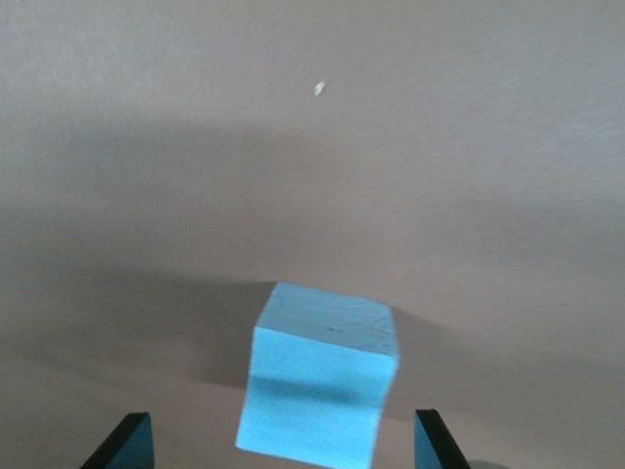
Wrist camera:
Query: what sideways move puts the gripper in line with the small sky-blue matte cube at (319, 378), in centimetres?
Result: right 1.3
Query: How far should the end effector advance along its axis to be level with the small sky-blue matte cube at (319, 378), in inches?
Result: 0.7
